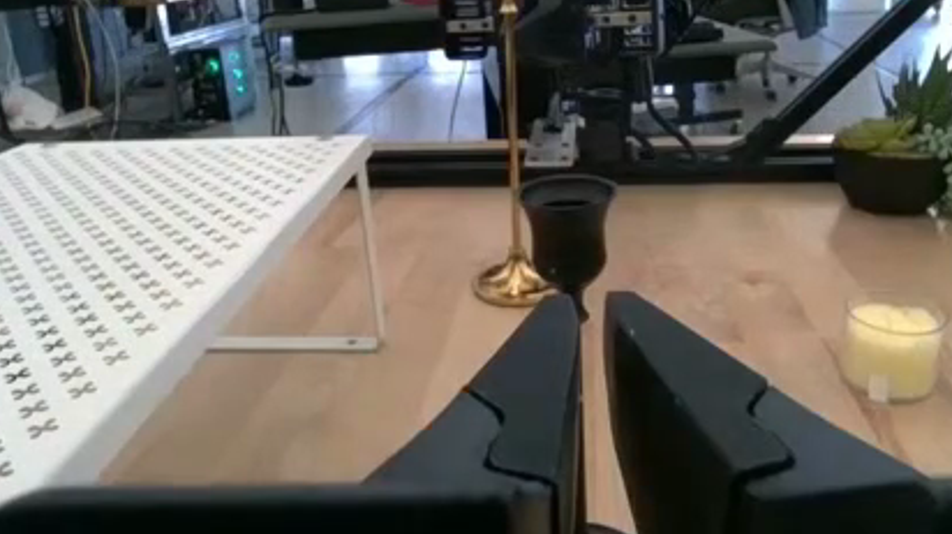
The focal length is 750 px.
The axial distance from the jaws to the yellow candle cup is 248 mm.
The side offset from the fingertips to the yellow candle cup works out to 190 mm to the right.
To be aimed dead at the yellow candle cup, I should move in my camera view down.
